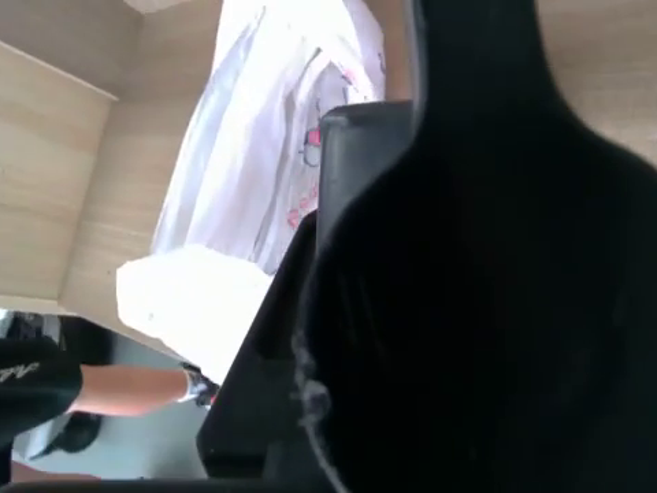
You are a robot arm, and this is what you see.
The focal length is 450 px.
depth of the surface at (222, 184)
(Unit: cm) The surface at (222, 184) sits about 44.0 centimetres away.
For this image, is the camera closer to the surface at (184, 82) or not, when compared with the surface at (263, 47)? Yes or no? no
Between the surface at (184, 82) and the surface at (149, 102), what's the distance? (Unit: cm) Roughly 7.2 centimetres in a straight line.
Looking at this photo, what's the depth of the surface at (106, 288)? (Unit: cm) The surface at (106, 288) sits about 60.1 centimetres away.
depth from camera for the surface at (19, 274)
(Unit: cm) I'd estimate 65.7 centimetres.
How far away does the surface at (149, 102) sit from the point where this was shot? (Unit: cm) The depth is 67.0 centimetres.
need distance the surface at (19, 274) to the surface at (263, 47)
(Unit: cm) That's roughly 50.2 centimetres.
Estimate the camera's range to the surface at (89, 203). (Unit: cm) It's roughly 68.8 centimetres from the lens.
